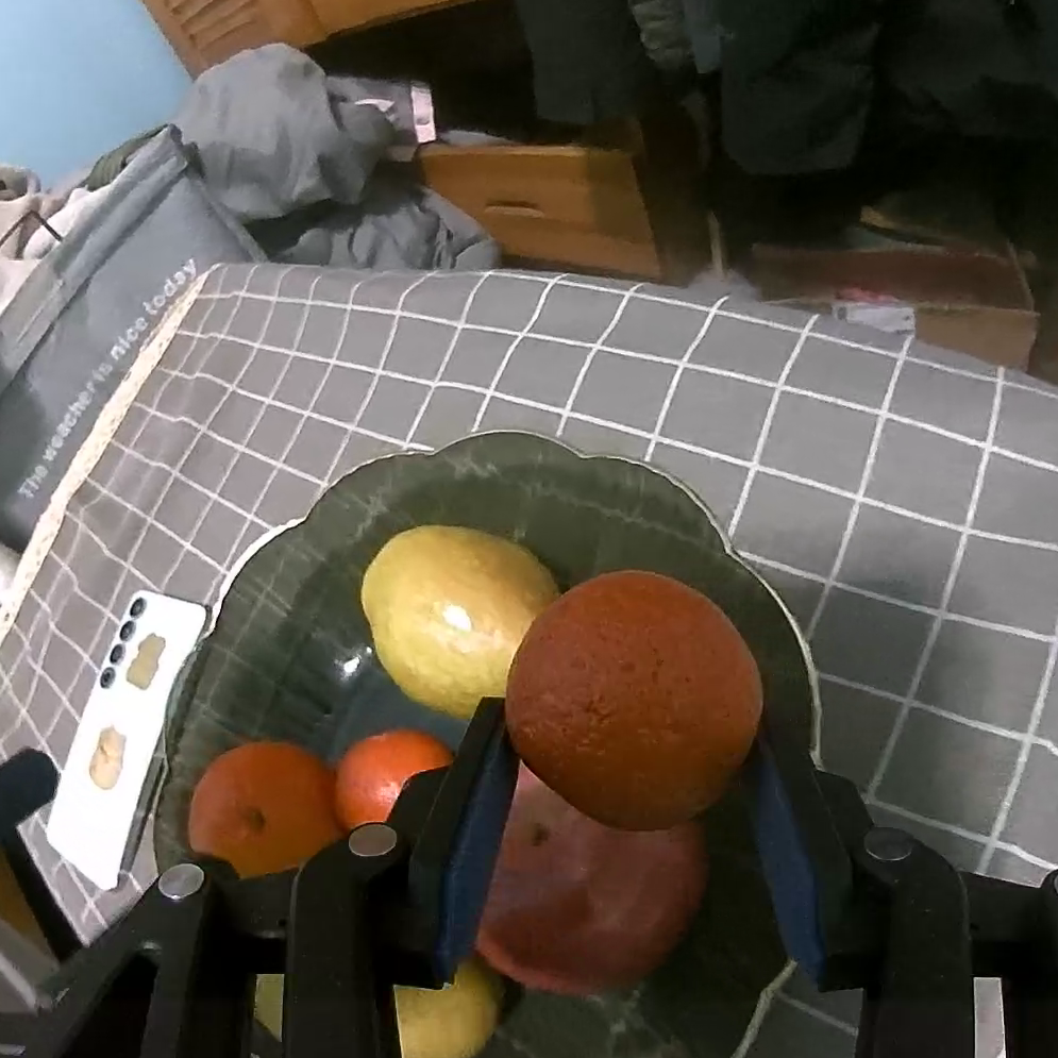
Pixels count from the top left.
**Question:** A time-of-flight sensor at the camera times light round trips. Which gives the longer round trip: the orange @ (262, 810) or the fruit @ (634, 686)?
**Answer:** the orange

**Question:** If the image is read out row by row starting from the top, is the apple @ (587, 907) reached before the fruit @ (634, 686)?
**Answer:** no

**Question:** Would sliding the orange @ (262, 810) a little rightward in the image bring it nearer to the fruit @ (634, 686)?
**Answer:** yes

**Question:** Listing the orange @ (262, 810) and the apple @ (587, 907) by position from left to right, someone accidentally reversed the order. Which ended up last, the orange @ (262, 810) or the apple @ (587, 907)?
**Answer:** the orange

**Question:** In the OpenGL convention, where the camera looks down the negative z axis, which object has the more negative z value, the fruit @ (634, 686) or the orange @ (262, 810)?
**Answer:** the orange

